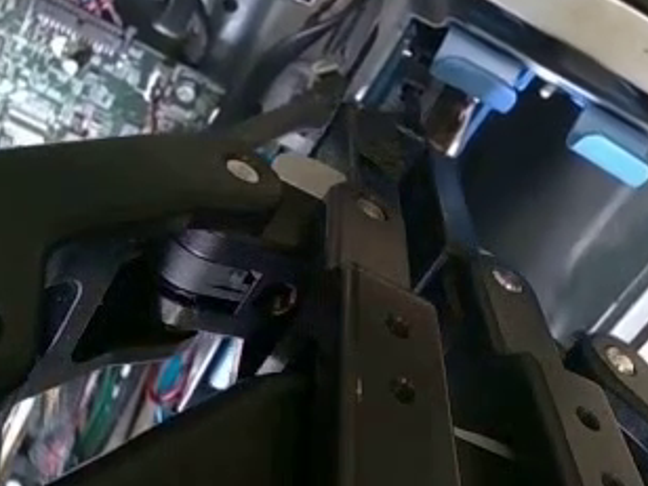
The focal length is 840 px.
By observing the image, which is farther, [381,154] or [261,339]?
[381,154]

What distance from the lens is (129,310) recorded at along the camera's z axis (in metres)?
0.103

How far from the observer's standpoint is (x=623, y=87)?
0.155 metres

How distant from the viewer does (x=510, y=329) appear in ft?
0.363

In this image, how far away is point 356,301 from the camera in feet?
0.301

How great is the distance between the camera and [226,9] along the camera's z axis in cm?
29.8

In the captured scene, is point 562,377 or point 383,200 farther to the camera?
point 383,200

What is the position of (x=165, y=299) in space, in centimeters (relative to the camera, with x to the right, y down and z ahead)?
(-2.0, 0.7, 10.5)

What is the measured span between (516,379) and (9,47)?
0.844ft

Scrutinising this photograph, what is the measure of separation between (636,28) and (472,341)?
63mm

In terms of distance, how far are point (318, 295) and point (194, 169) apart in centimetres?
2.4

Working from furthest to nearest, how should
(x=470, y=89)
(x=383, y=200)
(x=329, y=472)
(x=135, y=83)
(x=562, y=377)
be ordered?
(x=135, y=83) > (x=470, y=89) > (x=383, y=200) > (x=562, y=377) > (x=329, y=472)

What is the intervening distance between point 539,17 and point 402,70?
33 mm

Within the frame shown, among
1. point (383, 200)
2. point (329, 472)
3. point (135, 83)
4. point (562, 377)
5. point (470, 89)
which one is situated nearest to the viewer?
point (329, 472)

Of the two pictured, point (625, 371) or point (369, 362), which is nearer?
point (369, 362)

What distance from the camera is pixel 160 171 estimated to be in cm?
10.3

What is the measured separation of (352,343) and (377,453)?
1.4cm

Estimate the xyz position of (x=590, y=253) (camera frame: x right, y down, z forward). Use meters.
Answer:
(0.065, 0.003, 0.200)

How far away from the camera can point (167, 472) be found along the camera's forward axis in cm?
7.2

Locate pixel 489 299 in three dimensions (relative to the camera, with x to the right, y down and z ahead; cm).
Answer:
(2.4, 0.8, 11.8)

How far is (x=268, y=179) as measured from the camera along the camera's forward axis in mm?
114

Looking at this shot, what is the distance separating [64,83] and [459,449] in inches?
9.99

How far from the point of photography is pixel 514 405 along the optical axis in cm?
9.6
